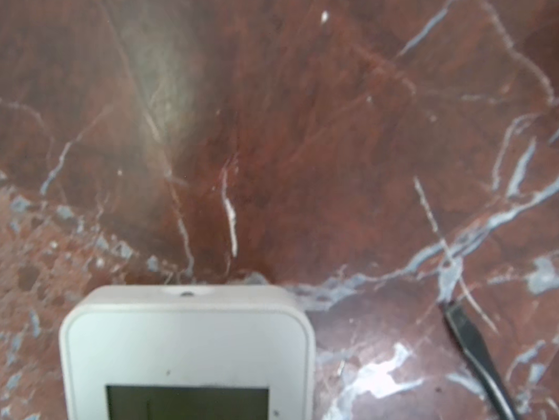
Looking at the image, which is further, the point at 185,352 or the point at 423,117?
the point at 423,117

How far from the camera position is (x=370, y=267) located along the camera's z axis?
9.7 cm

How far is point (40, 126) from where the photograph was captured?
7.7 centimetres

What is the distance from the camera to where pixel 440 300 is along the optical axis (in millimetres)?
101

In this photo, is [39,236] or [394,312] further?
[394,312]

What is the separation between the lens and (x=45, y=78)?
0.076m

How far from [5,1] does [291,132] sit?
0.236 ft

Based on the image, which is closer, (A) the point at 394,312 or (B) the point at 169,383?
(B) the point at 169,383

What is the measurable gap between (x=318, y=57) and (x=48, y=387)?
0.106 metres

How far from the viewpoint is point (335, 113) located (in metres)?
0.091

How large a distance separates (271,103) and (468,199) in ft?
0.172

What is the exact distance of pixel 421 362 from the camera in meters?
0.103

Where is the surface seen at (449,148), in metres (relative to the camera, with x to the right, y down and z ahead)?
(0.038, -0.013, 0.097)

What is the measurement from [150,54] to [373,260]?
0.235 feet

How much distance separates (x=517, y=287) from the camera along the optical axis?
105 mm

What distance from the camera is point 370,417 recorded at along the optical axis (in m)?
0.102

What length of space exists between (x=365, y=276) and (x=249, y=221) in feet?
0.107

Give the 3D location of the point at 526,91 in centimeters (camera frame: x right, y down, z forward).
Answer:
(5.4, -2.4, 9.8)

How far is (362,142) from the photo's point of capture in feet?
0.304

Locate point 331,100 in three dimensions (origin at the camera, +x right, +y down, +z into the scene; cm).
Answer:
(1.1, -2.3, 9.0)
